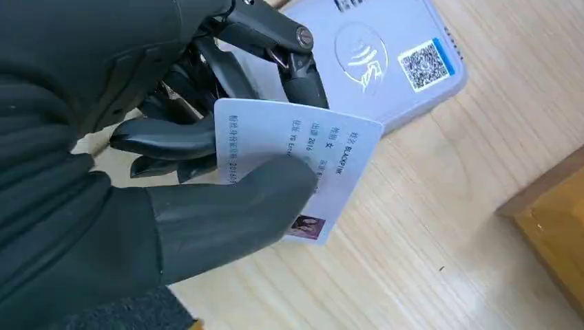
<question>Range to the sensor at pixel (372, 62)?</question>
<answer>0.150 meters.</answer>
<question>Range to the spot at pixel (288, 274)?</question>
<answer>0.171 meters.</answer>
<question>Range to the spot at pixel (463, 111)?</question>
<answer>0.181 meters.</answer>
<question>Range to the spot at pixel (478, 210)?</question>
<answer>0.180 meters.</answer>
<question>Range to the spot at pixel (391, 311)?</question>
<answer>0.174 meters.</answer>
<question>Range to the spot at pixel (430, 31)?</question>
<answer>0.150 meters.</answer>
